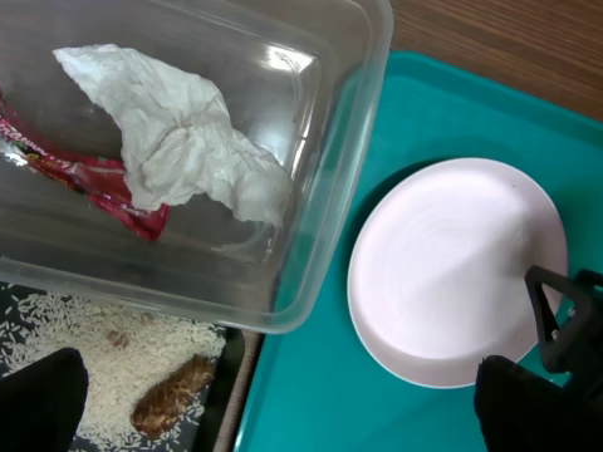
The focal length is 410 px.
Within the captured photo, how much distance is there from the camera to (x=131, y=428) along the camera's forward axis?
31.3cm

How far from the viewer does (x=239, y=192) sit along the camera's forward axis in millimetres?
275

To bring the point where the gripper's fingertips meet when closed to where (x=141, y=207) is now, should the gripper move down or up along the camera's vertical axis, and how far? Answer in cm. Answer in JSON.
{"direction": "up", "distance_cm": 4.6}

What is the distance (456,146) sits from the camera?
1.091ft

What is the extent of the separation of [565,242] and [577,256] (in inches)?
1.06

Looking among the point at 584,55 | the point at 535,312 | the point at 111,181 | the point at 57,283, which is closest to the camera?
the point at 57,283

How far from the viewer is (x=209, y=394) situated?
1.066 ft

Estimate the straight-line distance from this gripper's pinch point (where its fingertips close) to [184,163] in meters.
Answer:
0.197

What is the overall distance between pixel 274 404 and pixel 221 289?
11.0 cm

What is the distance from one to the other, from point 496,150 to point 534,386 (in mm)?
300

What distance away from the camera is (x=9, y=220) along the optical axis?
0.902ft

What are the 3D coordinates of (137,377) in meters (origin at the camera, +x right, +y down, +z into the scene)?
(-0.125, 0.116, 0.304)

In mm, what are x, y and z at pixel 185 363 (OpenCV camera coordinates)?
(-90, 106, 310)

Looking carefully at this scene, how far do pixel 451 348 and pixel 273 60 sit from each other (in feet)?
0.907

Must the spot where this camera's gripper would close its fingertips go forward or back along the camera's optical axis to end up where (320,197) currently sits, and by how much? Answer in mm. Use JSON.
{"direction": "forward", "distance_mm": 151}

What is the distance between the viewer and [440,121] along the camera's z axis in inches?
12.84

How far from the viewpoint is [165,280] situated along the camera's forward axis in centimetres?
29.8

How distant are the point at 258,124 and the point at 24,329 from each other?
228 mm

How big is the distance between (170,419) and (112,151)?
0.202 metres

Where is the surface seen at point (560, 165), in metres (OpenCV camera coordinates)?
(0.219, -0.051, 0.353)

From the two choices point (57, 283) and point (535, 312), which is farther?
point (535, 312)

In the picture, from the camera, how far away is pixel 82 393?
9.3 centimetres

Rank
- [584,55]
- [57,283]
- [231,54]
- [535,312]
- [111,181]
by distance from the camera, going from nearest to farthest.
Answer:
[57,283] → [111,181] → [231,54] → [535,312] → [584,55]

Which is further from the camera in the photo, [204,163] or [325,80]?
[325,80]

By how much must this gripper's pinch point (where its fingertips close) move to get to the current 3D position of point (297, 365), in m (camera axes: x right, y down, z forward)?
(0.001, 0.081, 0.241)

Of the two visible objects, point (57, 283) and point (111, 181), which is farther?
point (111, 181)

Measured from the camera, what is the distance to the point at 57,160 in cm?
23.3
